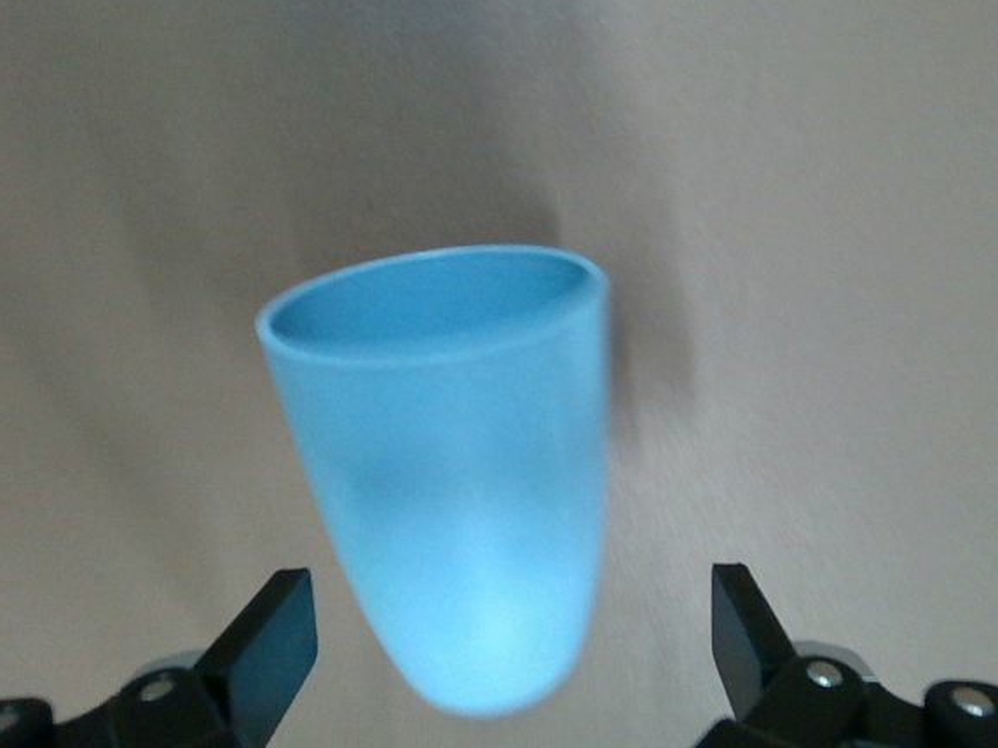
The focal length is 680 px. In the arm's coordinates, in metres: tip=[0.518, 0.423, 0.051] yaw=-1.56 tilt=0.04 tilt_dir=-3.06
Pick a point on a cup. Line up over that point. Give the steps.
Cup: at (440, 374)
Going straight down, the gripper lands at: (514, 577)
Gap right in the picture ≈ -0.010 m
Gap up in the picture ≈ 0.057 m
Picture right, in the arm's axes = (cos(yaw), sin(yaw)) = (cos(-1.56), sin(-1.56)) = (0.011, -1.000)
Picture up, in the arm's axes = (-sin(yaw), cos(yaw)) = (1.000, 0.011)
Move = gap right * picture right + gap up * picture up = -0.010 * (0.011, -1.000) + 0.057 * (1.000, 0.011) = (0.057, 0.011) m
Target = tip + move = (0.518, 0.423) + (0.057, 0.011) = (0.575, 0.434) m
Distance to move = sqrt(0.057^2 + 0.011^2) = 0.058 m
Lined up before moving (within 0.02 m)? 0.058 >= 0.02, so no
